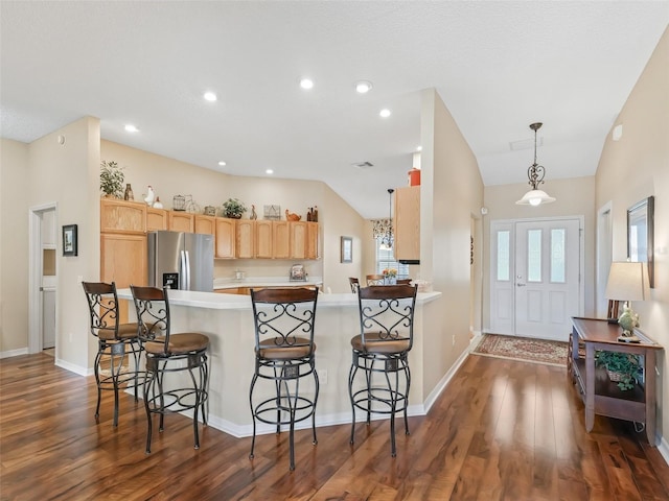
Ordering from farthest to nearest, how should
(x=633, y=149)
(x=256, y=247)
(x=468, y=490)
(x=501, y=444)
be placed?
(x=256, y=247)
(x=633, y=149)
(x=501, y=444)
(x=468, y=490)

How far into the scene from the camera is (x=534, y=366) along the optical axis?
4348 mm

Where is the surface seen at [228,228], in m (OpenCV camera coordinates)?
(-1.90, -0.40, 6.23)

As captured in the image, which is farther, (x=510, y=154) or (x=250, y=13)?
(x=510, y=154)

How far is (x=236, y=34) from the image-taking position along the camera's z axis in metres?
2.53

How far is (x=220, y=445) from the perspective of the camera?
248cm

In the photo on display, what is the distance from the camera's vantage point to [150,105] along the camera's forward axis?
3.74 m

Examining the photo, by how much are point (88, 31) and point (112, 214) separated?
7.87ft

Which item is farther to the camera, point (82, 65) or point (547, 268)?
point (547, 268)

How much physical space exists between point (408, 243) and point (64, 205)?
13.9 feet

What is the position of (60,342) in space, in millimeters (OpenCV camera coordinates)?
(-3446, 1162, 4363)

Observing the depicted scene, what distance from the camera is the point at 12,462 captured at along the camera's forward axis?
90.0 inches

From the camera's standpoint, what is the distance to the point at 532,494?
199cm

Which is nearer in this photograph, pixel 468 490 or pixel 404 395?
pixel 468 490

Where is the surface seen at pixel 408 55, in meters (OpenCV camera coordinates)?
(0.59, -1.56, 2.77)

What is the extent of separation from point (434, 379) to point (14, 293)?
18.2 ft

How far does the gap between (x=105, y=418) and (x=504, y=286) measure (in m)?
5.86

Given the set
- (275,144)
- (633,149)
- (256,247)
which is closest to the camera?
(633,149)

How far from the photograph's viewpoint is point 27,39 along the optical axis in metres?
2.60

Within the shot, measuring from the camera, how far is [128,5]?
2250 mm

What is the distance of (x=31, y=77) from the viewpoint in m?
3.16

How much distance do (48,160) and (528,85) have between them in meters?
5.78

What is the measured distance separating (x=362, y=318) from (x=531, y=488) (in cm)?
139
